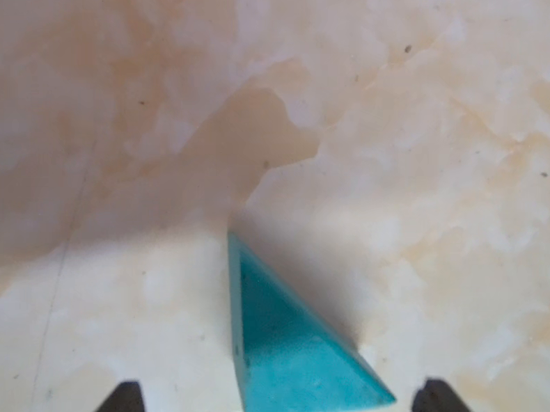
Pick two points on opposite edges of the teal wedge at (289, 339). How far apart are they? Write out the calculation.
Physical size ≈ 2.6 cm
Opposite edges: (239, 390), (316, 313)
Size in the image = √((316 - 239)² + (390 - 313)²) = 109 px
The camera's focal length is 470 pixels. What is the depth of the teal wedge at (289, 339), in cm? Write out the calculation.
Depth = focal length · physical size / size in the image = 470 · 2.6 / 109 = 11.2 cm
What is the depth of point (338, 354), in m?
0.12
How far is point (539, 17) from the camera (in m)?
0.17
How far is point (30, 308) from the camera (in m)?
0.13
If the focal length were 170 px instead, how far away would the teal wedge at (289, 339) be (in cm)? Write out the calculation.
Depth = focal length · physical size / size in the image = 170 · 2.6 / 109 = 4.1 cm
